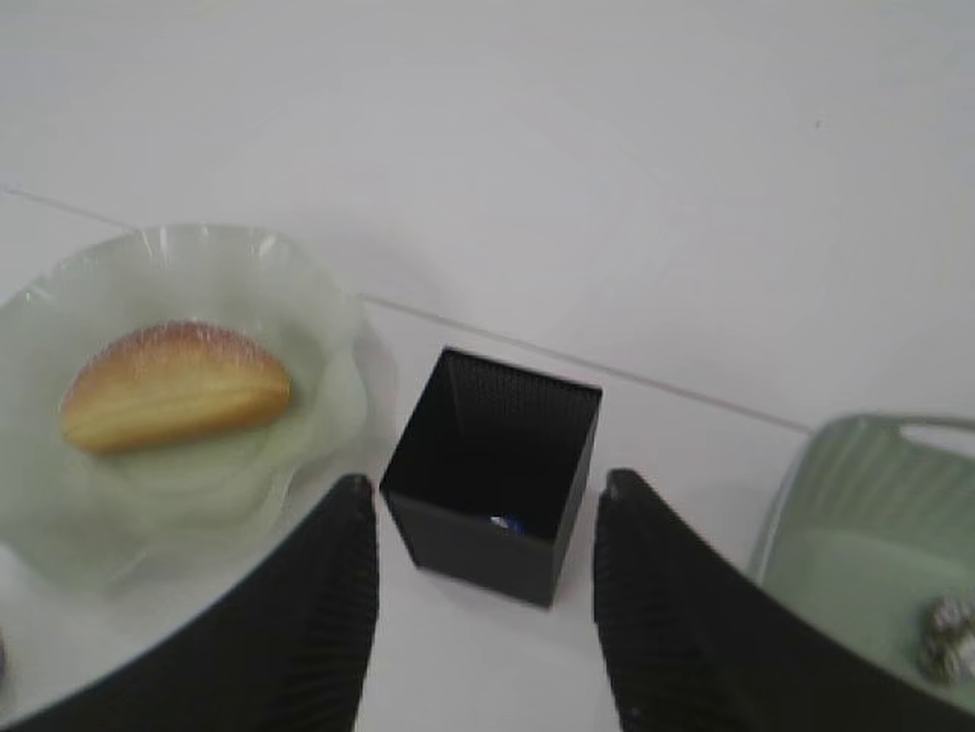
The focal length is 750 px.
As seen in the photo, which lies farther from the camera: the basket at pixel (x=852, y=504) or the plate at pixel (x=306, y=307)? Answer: The plate
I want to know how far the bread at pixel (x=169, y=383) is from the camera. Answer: 374 mm
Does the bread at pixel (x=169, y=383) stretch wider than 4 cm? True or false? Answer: True
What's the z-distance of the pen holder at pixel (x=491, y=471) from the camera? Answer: 394 mm
